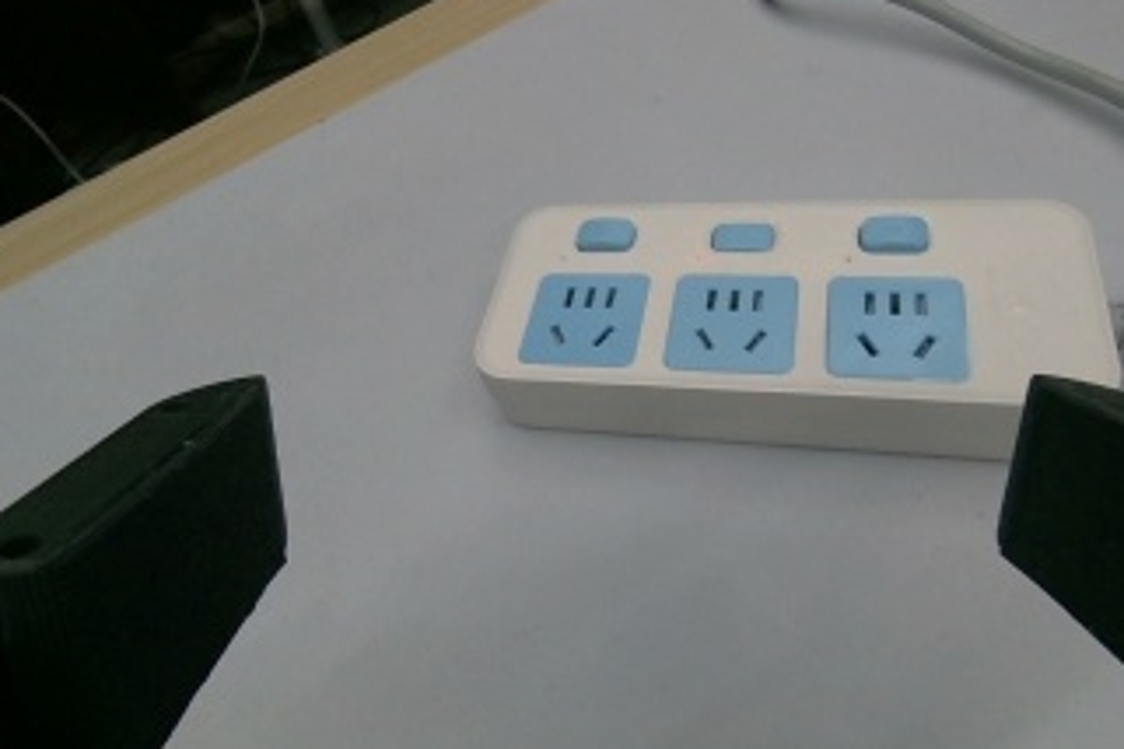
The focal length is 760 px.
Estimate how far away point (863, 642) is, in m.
0.184
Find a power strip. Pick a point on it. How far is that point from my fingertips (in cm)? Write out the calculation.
Where the fingertips would meet: at (652, 409), depth ≈ 11.2 cm
Power strip: at (789, 323), depth ≈ 20.5 cm
Ahead = object depth - fingertip depth = 20.5 - 11.2 = 9.3 cm
Right of the fingertips ≈ 4.5 cm
Down from the fingertips ≈ -2.2 cm
Distance = √(ahead² + right² + down²) = √(9.3² + 4.5² + (-2.2)²) = 10.6 cm
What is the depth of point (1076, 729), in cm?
16.5
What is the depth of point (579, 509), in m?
0.220
